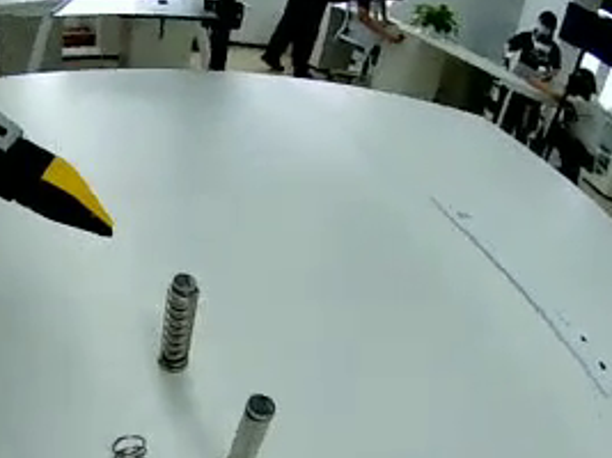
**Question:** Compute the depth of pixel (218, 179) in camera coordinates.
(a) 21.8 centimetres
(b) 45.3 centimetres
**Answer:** b

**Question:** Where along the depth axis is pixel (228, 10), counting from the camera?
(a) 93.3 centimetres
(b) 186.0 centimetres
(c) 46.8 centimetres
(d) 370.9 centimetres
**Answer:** a

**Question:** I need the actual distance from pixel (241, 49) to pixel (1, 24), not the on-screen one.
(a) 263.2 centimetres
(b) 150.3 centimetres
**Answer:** a

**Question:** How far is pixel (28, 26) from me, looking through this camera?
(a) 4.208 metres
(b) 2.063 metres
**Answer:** b

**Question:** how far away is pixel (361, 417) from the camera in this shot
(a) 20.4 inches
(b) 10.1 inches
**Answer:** b

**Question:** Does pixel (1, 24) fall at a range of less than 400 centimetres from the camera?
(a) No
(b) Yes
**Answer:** b

